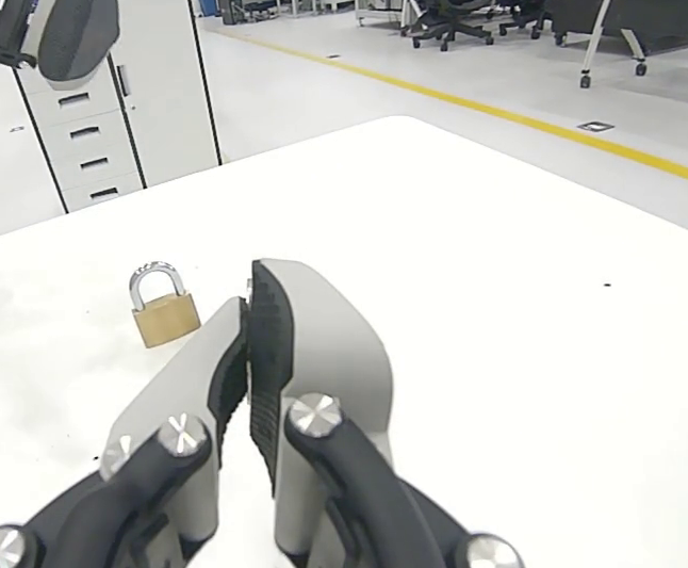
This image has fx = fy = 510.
| camera range to the padlock near (163, 311) | 35.4 centimetres |
| depth order the point at (687, 6) vs the white drawer cabinet near (115, 108) - farther | the point at (687, 6) |
| the point at (661, 382) observed depth | 30.1 centimetres |
| larger camera distance the point at (407, 99) or the point at (640, 146) | the point at (407, 99) |
